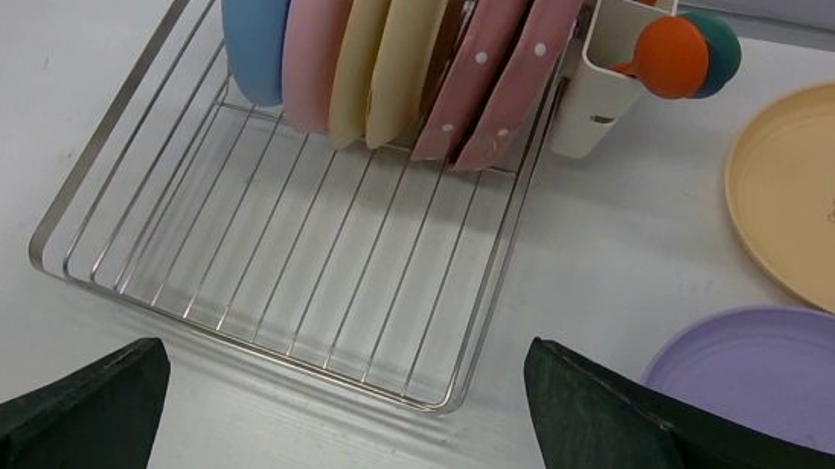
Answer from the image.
Which way the white utensil cup seen at (607, 41) moves to reach the orange-yellow plate seen at (788, 195), left or right in the image: right.
For the white utensil cup seen at (607, 41) to get to the lavender plate seen at (759, 375), it must be dragged across the image to the right.
Vertical direction in the photo, the orange-yellow plate seen at (788, 195) to the white utensil cup seen at (607, 41): up.
Toward the lavender plate seen at (759, 375), the orange-yellow plate seen at (788, 195) must move in the image in this vertical direction: down.
